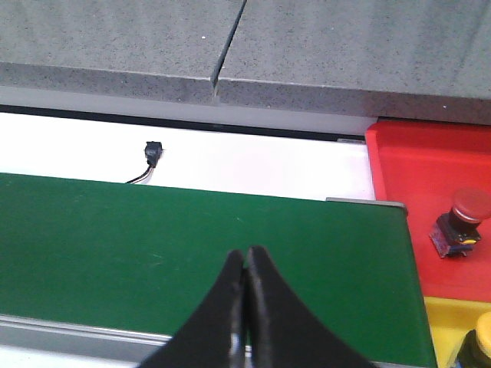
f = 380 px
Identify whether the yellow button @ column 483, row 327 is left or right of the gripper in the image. right
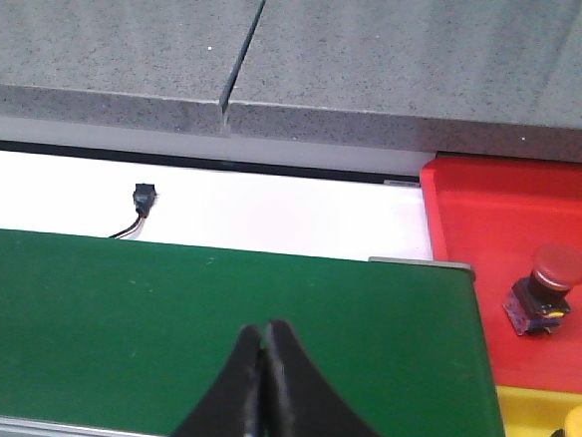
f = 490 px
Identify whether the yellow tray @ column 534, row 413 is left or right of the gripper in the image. right
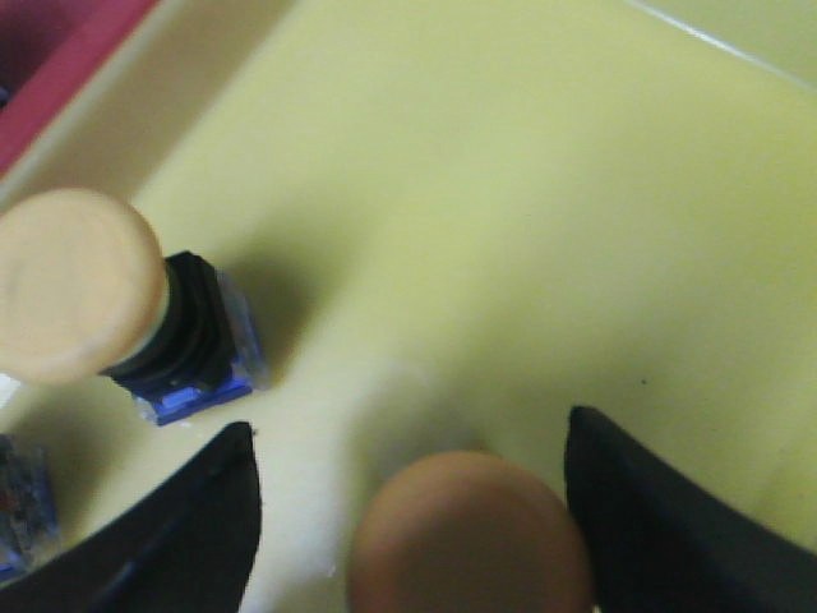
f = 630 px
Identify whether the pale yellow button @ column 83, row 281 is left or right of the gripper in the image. left
